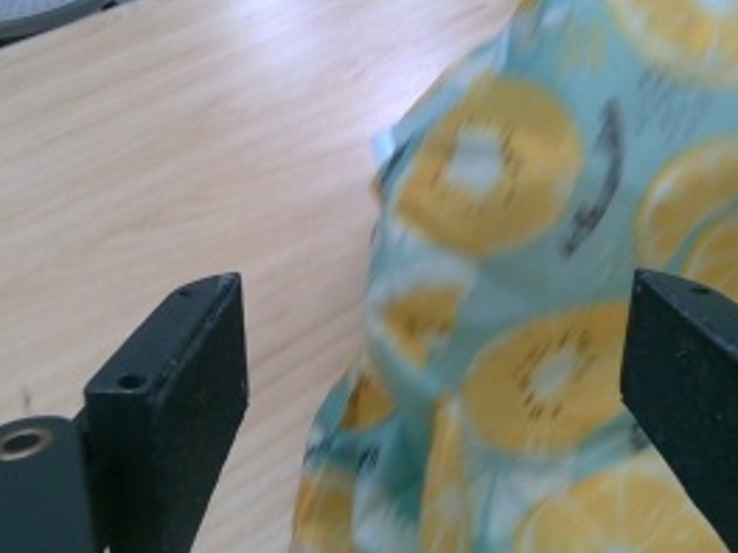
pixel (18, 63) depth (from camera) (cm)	39.7
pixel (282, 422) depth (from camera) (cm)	20.8
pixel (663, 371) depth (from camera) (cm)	9.0
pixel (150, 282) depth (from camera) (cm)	25.7
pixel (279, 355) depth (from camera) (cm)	22.6
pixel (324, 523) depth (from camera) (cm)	17.5
